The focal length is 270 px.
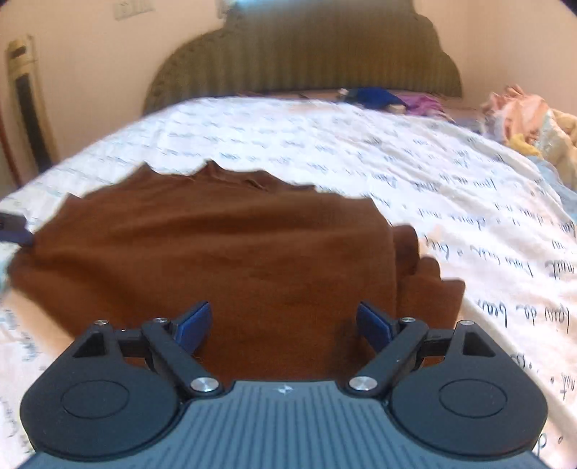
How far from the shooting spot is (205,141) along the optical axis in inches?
18.68

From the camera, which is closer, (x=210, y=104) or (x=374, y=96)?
(x=210, y=104)

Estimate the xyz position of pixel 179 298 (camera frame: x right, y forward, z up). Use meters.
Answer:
(-0.074, 0.176, -0.039)

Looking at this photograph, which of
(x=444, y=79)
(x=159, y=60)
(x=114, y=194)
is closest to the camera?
(x=114, y=194)

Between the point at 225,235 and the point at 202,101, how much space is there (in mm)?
644

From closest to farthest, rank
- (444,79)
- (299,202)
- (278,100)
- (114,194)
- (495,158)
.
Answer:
1. (299,202)
2. (114,194)
3. (495,158)
4. (278,100)
5. (444,79)

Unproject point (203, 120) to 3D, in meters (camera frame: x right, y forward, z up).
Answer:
(-0.192, 0.563, 0.284)

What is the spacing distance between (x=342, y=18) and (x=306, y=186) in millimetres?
1245

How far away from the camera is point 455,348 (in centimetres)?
6.7

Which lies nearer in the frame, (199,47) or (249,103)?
(249,103)

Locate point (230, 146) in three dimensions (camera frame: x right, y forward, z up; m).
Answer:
(-0.098, 0.451, 0.170)

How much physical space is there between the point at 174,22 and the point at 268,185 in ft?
3.44

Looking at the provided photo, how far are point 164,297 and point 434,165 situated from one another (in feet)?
1.39

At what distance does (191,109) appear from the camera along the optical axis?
0.63m

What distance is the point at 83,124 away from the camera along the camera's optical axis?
2.694 feet

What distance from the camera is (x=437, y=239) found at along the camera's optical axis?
24.8 centimetres

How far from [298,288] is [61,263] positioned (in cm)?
22.4

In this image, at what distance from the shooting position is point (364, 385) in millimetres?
56

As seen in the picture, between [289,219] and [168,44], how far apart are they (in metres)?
1.10

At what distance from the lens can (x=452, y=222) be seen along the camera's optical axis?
0.27 meters

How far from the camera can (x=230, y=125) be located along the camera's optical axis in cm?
53.1

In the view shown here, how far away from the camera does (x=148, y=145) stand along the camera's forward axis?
1.544 ft

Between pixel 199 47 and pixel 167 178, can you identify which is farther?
pixel 199 47
